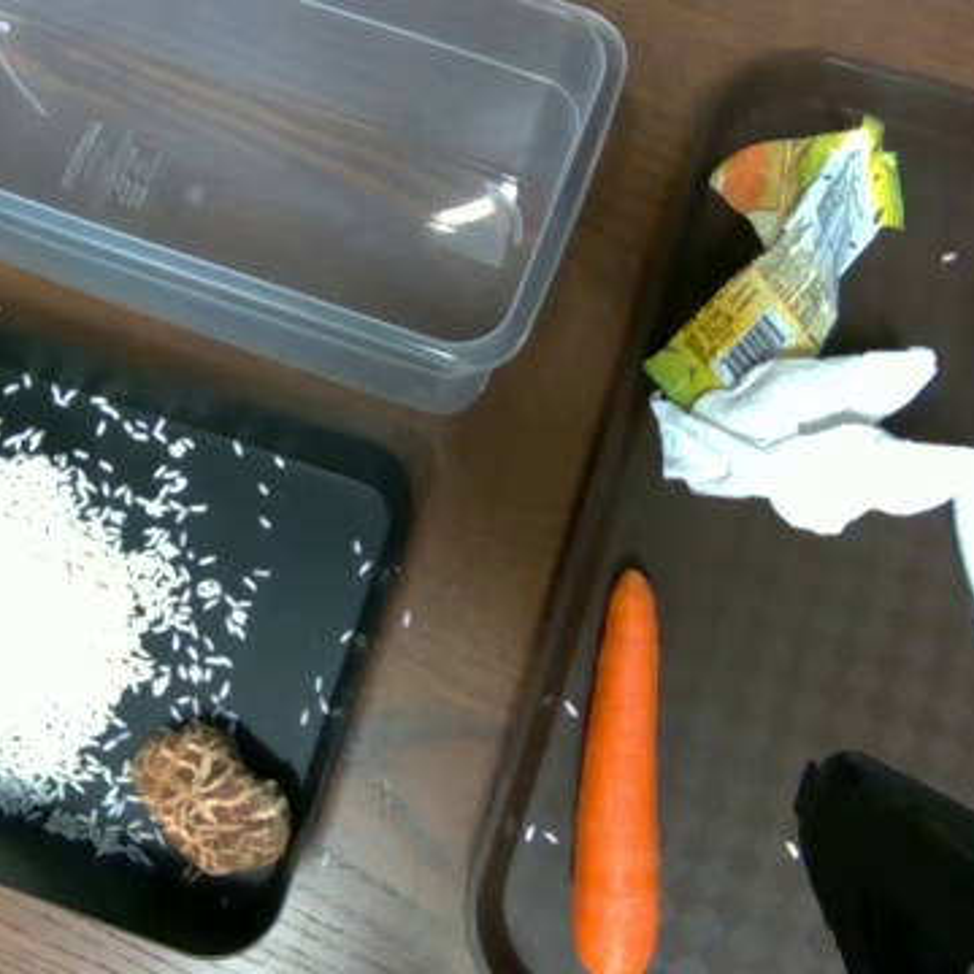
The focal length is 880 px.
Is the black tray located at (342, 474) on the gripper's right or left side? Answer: Measured against the claw, the black tray located at (342, 474) lies left.
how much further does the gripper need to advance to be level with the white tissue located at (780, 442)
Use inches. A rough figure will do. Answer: Looking down the gripper's axis, the fingertips are behind the white tissue located at (780, 442) by 9 in.
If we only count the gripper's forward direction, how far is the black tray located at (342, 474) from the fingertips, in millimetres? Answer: Depth-wise, along the approach, the black tray located at (342, 474) lies in front of the fingers by 255 mm.
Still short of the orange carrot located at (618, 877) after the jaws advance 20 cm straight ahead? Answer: no
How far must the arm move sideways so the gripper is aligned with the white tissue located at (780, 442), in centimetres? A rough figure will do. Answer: For the fingers to line up with the white tissue located at (780, 442), the hand should shift 14 cm right.
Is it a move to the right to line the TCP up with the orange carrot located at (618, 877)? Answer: yes
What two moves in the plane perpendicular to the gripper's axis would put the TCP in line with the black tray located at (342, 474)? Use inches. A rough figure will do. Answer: The alignment correction needed for the black tray located at (342, 474) in the gripper frame is 1 in left and 3 in down.
